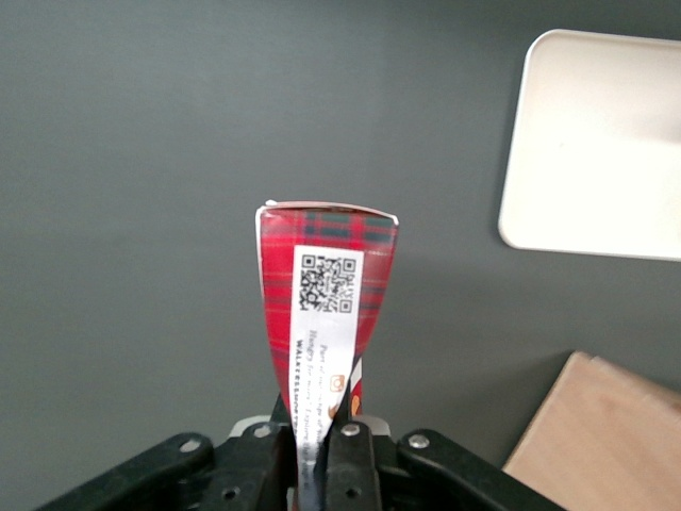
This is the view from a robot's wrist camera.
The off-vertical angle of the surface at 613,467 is 1 degree.
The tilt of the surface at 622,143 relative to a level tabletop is 1 degree.
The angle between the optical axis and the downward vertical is 13 degrees.
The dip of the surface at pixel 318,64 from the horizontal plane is 0 degrees.
